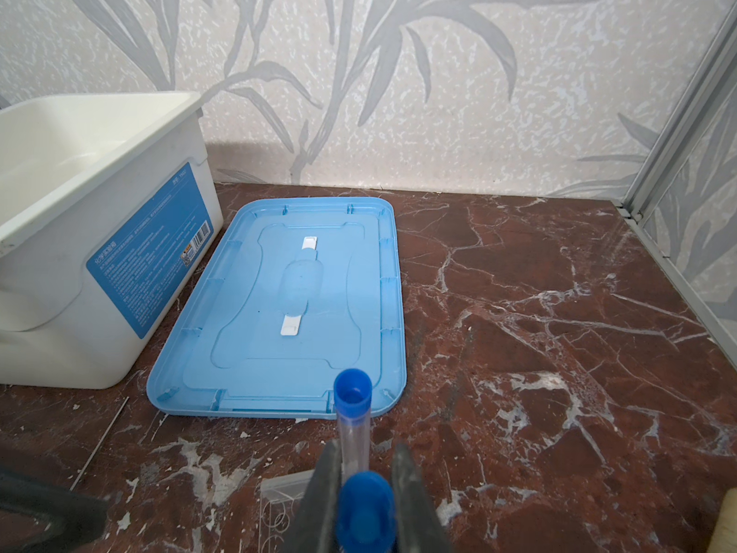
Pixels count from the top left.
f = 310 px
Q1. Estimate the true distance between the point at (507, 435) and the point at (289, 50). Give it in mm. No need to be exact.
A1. About 561 mm.

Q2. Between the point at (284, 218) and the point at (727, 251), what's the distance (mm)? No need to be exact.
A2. About 597 mm.

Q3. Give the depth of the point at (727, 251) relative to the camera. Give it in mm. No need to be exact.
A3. About 405 mm.

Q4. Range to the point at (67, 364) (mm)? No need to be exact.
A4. About 261 mm.

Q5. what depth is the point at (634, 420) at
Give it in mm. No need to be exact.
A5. About 275 mm.

